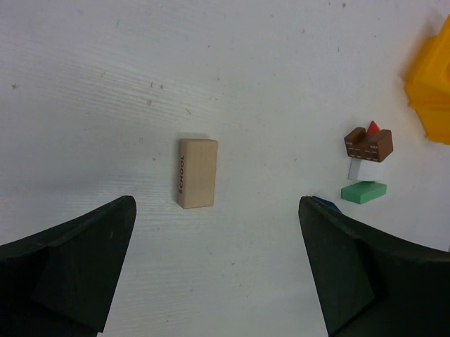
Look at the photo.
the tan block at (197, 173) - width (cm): 3.2
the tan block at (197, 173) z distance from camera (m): 0.234
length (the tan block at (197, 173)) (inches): 2.3
